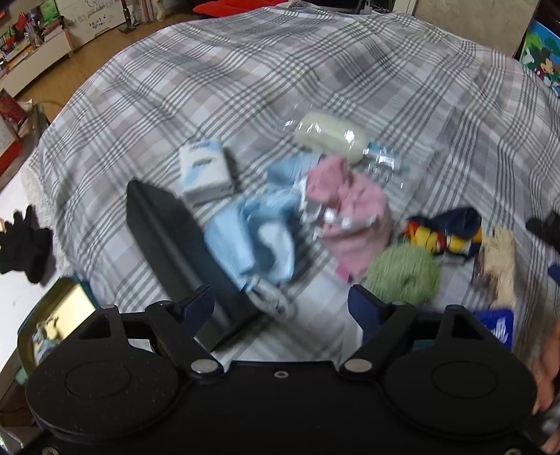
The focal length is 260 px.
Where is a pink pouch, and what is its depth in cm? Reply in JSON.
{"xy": [350, 216], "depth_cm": 19.0}
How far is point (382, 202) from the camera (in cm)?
19.5
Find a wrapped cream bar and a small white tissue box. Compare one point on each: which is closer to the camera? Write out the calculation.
Wrapped cream bar: pixel (329, 136), depth ≈ 27.8 cm
Small white tissue box: pixel (204, 172), depth ≈ 25.2 cm
Depths: 25.2 < 27.8
Closer to the camera: small white tissue box
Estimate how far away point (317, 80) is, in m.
0.337
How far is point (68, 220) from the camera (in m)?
0.272
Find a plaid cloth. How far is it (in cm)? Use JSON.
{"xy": [245, 87], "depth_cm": 32.0}
